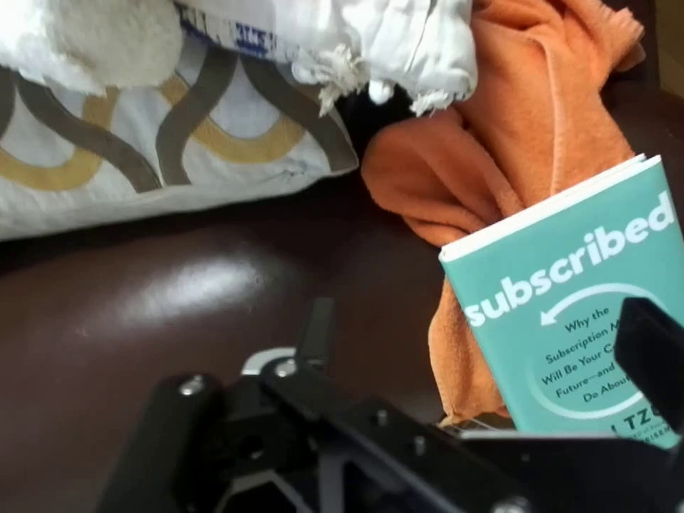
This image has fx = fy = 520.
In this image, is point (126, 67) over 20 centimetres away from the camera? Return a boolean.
True
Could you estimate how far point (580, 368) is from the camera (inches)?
15.0 inches
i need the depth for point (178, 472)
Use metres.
0.086 metres
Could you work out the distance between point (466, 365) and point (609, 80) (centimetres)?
33.6 centimetres
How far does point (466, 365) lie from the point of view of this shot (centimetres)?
41.5 centimetres
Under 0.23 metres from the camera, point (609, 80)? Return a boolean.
False
